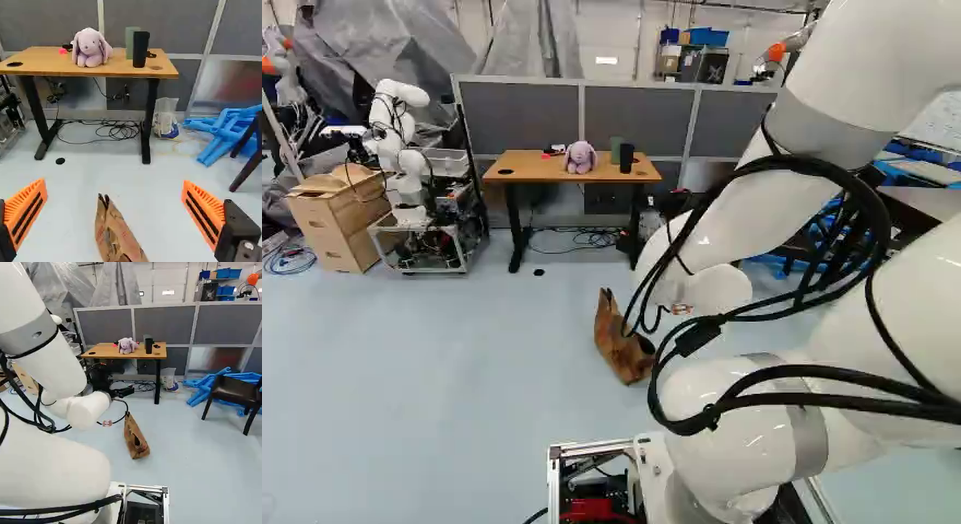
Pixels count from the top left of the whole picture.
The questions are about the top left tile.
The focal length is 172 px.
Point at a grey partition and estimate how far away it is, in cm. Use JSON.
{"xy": [166, 11], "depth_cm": 120.7}
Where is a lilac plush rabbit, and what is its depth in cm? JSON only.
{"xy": [90, 48], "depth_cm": 89.5}
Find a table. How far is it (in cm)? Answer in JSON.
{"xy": [43, 57], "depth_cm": 110.9}
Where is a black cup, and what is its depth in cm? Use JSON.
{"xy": [141, 50], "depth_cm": 94.2}
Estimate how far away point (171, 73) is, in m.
0.924
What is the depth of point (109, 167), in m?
1.321
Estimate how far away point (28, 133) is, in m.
1.634
